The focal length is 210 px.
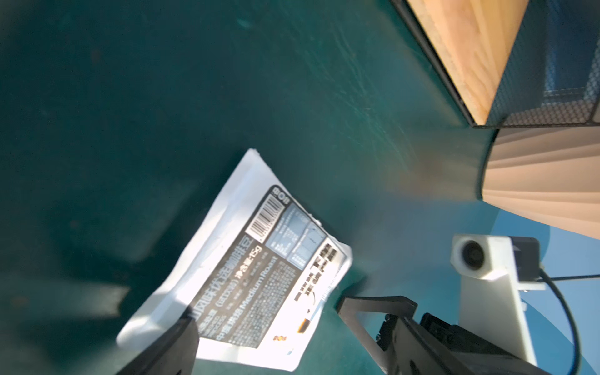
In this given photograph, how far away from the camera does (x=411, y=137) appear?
18.6 centimetres

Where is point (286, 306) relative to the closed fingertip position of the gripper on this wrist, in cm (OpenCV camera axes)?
(-0.7, 1.8, 4.1)

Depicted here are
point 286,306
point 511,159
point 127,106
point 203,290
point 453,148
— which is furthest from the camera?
point 511,159

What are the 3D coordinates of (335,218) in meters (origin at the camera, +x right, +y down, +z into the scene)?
(0.028, 0.016, 0.152)

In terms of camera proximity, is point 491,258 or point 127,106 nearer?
point 127,106

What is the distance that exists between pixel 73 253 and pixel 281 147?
0.090m

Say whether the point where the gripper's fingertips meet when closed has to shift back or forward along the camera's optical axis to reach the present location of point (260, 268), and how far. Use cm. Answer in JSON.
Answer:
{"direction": "forward", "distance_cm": 2.1}

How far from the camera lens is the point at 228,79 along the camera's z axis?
0.088 metres

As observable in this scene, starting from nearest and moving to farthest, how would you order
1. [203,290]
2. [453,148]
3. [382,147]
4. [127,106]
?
1. [127,106]
2. [203,290]
3. [382,147]
4. [453,148]

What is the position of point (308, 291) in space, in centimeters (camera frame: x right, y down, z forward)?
(0.8, 6.3, 14.5)

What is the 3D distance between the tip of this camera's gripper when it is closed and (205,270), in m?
0.046

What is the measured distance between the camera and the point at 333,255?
0.153 meters

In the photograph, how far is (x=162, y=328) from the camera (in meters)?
0.093

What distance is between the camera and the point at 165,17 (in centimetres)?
7.2

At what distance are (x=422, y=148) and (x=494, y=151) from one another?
21.8 cm

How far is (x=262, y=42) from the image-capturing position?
9.3cm

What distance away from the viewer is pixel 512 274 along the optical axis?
137 mm

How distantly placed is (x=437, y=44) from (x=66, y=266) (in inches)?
9.42

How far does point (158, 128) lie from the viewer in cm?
7.9

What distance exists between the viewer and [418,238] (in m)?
0.255

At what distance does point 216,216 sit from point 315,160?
0.211 ft

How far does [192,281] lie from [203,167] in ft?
0.162

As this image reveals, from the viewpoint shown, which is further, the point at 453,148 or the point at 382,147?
the point at 453,148

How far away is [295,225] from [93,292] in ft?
0.296

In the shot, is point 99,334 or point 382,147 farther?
point 382,147

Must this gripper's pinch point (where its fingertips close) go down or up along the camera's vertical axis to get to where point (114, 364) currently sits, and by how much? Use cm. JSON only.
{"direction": "down", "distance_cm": 1.7}

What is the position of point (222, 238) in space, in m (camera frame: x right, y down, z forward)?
(-0.035, 0.020, 0.100)
